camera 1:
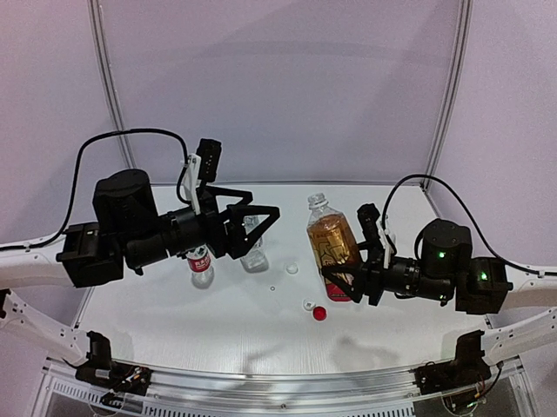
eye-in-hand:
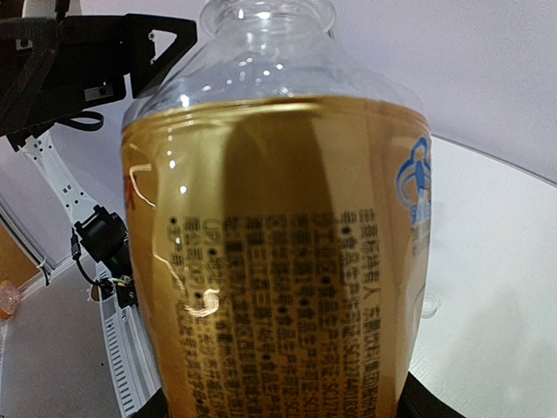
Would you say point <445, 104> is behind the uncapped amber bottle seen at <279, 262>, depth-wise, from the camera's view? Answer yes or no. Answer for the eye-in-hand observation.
yes
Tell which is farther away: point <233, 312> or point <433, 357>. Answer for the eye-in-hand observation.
point <433, 357>
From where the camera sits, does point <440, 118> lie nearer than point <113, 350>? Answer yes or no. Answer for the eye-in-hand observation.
no
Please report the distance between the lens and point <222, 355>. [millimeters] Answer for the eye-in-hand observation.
about 51mm
